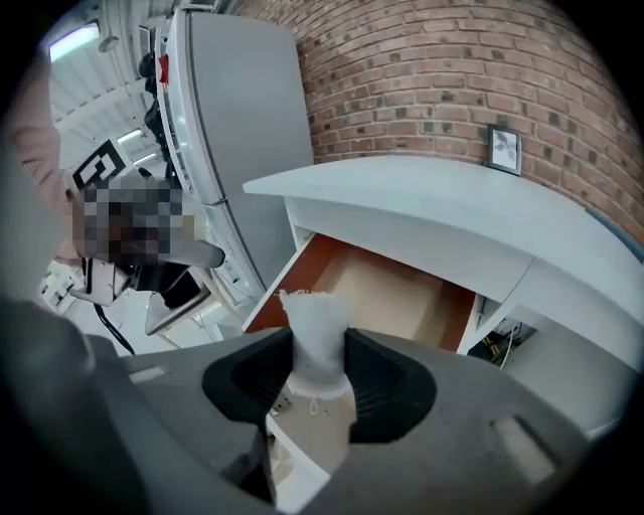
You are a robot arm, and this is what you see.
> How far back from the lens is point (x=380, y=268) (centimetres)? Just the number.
31.3
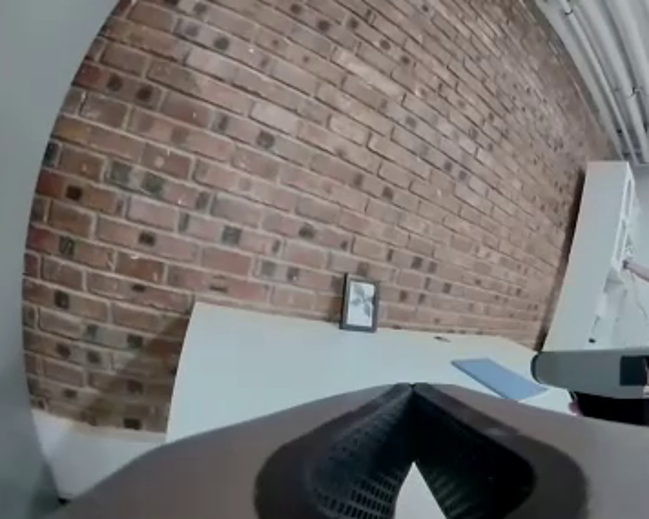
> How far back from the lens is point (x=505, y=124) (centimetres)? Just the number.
90.2
